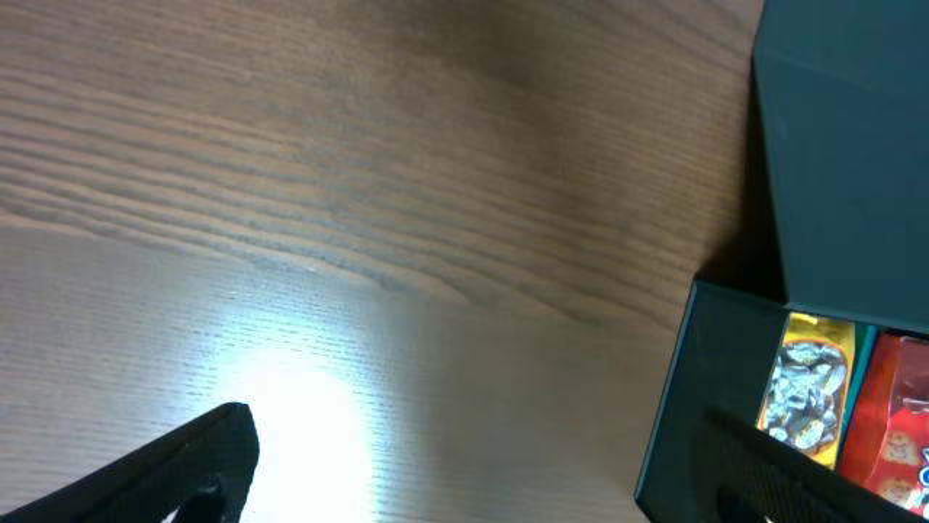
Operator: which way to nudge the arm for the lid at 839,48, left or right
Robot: Right
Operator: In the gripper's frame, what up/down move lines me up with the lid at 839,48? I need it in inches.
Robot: Up: 2.5 inches
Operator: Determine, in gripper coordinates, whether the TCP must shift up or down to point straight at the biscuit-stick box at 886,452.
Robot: Down
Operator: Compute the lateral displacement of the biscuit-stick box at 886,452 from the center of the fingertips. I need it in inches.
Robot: Right: 11.2 inches
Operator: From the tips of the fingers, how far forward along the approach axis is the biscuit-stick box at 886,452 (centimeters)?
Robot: 15.8 centimeters
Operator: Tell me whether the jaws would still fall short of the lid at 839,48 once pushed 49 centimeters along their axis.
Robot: No
